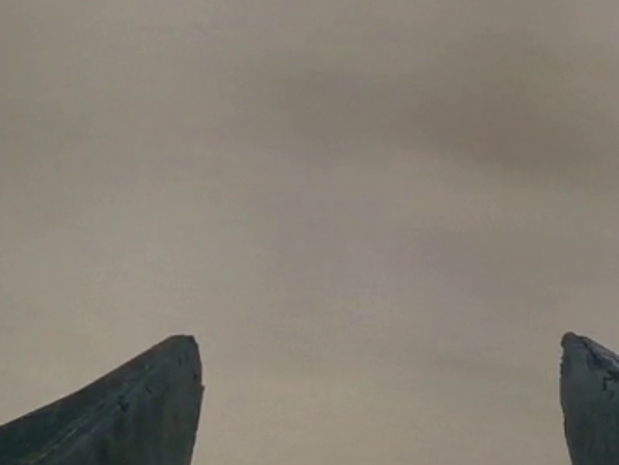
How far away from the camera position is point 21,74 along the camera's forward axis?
0.25 m

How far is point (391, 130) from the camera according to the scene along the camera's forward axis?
0.23 meters

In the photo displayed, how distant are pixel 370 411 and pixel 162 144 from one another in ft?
0.36

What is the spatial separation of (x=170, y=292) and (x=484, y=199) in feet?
0.36

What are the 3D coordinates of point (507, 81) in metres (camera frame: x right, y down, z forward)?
(0.057, -0.044, 0.215)

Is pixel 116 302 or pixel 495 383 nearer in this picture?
pixel 495 383

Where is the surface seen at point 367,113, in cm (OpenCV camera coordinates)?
(1.8, -3.6, 22.7)

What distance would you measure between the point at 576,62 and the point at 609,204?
43 millimetres

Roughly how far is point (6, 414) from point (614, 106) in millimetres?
240

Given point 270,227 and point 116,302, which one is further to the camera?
point 116,302

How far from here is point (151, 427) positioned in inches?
4.61

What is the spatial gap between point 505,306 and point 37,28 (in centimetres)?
16.8

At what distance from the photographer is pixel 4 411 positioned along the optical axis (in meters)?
0.29

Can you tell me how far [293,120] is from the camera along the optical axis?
233 millimetres

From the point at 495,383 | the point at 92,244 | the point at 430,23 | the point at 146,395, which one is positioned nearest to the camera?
the point at 146,395

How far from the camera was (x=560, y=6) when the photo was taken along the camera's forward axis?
0.673 ft

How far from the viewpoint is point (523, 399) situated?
0.796ft

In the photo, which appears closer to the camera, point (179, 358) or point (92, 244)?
point (179, 358)

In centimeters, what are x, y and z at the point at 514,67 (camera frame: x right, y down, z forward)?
(5.9, -4.7, 21.3)

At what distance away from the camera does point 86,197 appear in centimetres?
25.9

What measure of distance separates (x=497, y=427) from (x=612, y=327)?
0.168 ft

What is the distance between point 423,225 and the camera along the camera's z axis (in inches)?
9.20

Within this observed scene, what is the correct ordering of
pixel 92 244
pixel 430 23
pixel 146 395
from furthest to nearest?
pixel 92 244
pixel 430 23
pixel 146 395
